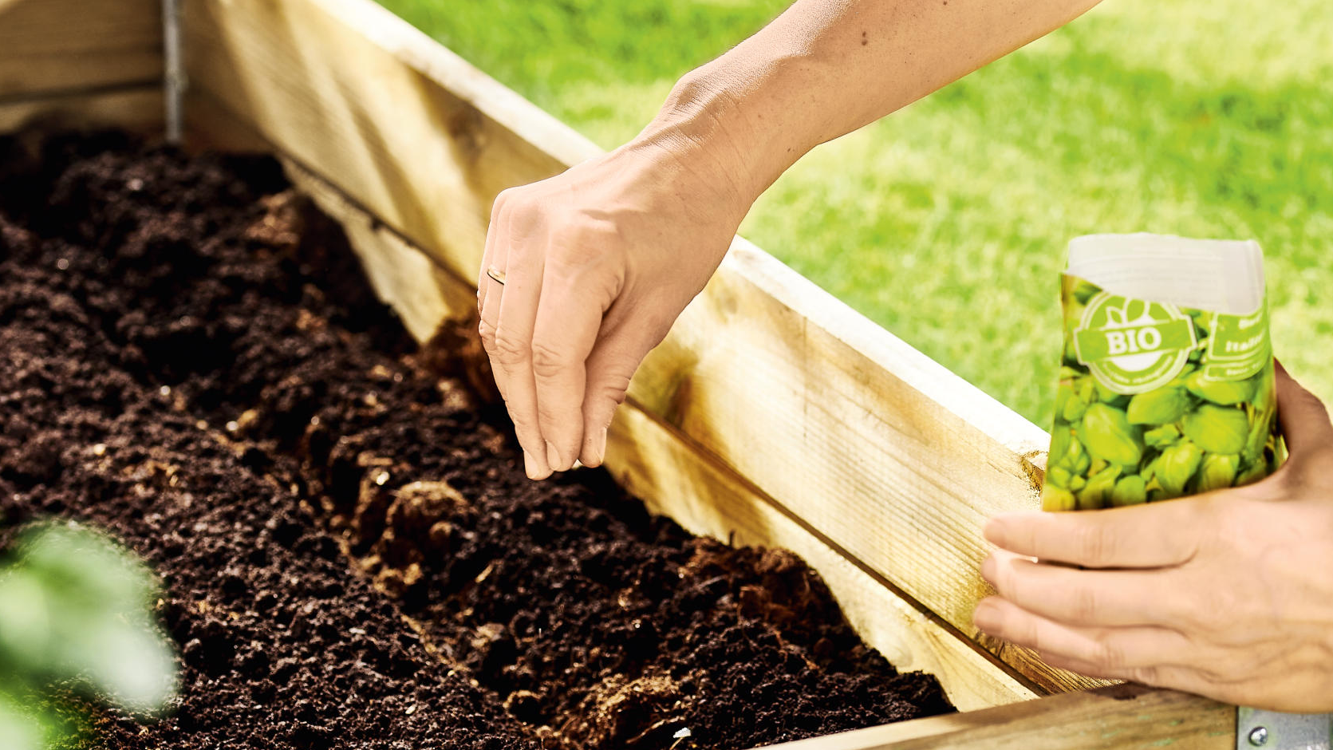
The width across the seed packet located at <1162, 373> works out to 0.090 m.
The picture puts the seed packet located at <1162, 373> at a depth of 1.100 m.
